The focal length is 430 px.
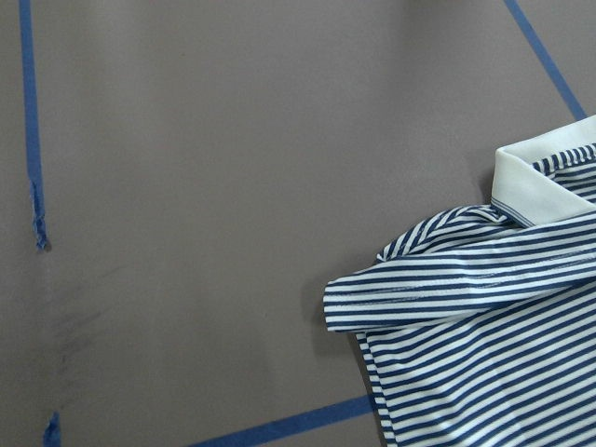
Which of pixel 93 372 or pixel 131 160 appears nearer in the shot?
pixel 93 372

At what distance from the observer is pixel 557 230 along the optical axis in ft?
0.902

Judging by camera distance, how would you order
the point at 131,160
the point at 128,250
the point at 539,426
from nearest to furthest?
the point at 539,426, the point at 128,250, the point at 131,160

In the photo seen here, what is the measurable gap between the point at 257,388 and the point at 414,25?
304 mm

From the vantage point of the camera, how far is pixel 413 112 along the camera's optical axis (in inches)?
12.82

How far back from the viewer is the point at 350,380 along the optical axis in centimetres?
25.7

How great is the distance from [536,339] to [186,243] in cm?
22.6

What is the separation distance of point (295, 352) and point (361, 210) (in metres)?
0.104

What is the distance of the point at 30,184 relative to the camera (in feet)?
0.996

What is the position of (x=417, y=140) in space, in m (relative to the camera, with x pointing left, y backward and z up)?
(-0.087, -0.317, 0.063)

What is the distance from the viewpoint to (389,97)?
0.330m

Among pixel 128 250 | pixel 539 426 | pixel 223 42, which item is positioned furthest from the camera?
pixel 223 42

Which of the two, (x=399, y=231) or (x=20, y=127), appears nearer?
(x=399, y=231)

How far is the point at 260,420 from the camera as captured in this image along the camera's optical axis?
0.249m

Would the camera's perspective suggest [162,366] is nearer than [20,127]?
Yes

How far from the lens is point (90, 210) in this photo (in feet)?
0.974

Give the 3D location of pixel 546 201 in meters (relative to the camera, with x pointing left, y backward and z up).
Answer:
(-0.165, -0.288, 0.016)

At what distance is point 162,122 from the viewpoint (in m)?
0.322

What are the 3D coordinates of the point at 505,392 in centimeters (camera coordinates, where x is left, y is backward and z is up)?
(-11.9, -24.9, -9.6)

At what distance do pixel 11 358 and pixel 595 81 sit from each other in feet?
1.498

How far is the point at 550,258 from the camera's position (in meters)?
0.270

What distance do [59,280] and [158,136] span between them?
120 mm

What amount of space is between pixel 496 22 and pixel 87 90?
33.3cm
